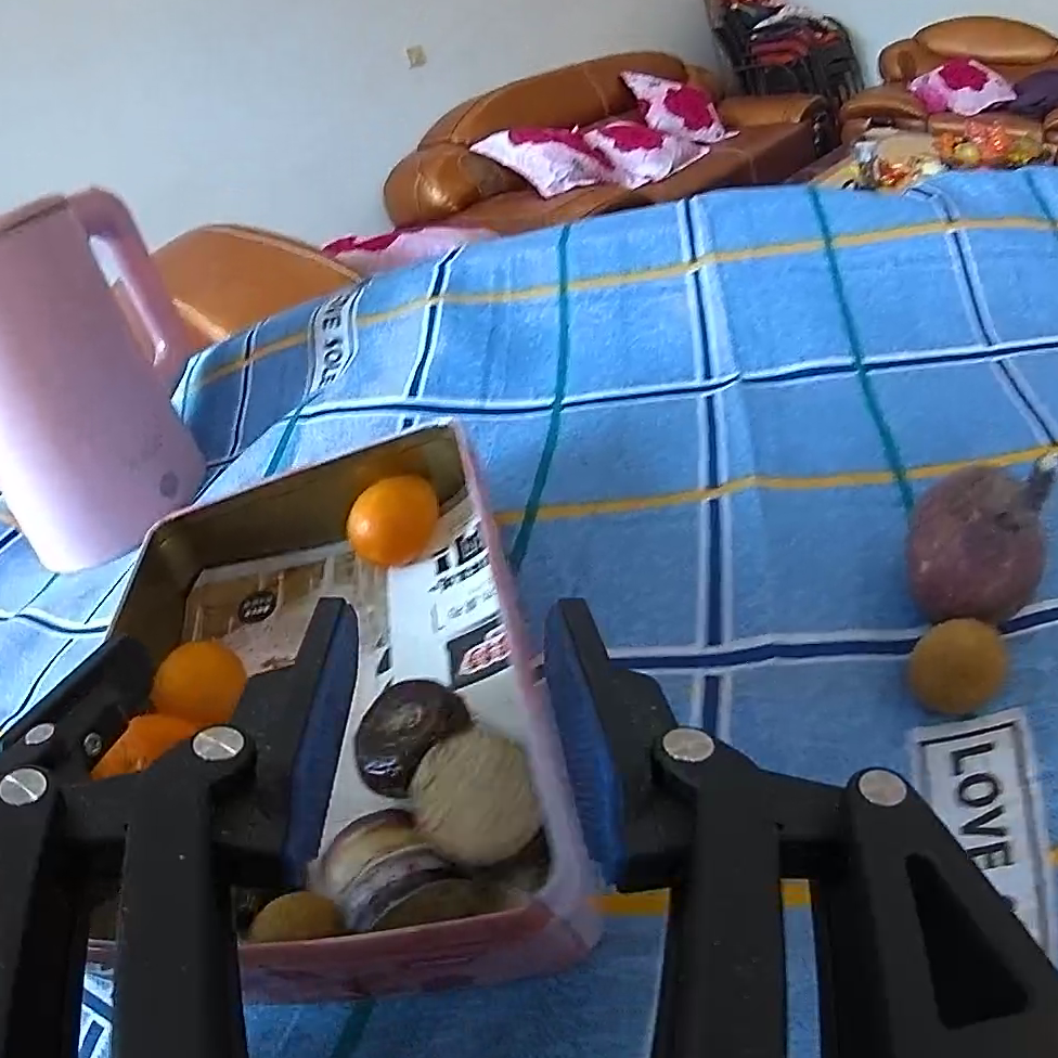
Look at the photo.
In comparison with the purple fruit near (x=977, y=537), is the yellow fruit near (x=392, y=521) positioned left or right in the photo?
left

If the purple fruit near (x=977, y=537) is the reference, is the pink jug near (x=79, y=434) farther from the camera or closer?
farther

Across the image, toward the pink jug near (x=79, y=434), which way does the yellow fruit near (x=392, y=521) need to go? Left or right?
left

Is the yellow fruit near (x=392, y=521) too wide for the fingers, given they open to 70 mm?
no

